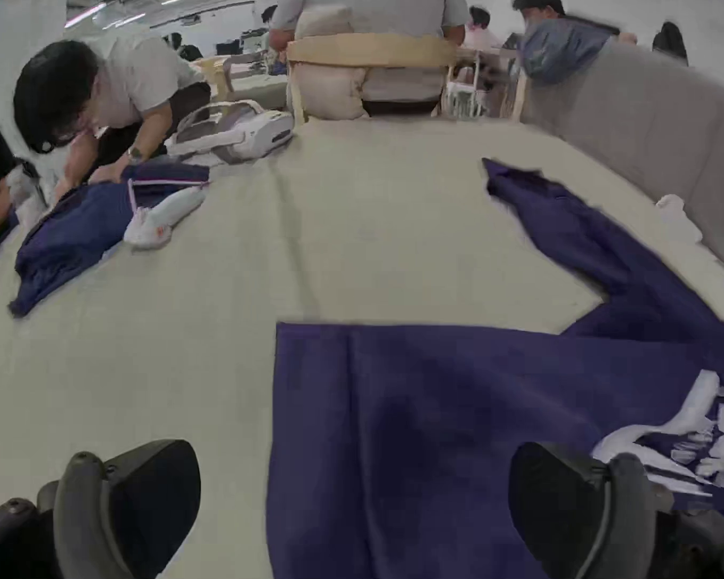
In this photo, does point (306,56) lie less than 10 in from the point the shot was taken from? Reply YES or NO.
NO

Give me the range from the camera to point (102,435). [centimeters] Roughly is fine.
16 cm

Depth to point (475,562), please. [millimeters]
108 mm

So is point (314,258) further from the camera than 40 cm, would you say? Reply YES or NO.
NO

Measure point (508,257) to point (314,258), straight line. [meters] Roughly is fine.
0.21 m

